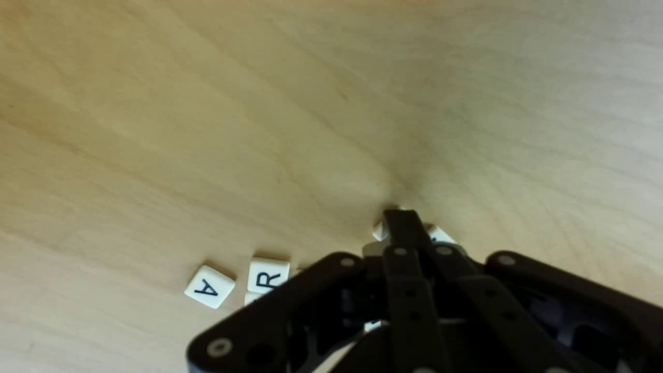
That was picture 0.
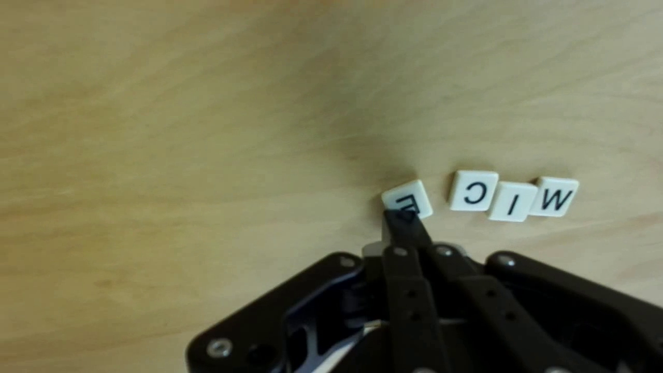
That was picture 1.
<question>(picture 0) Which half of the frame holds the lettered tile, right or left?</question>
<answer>Left</answer>
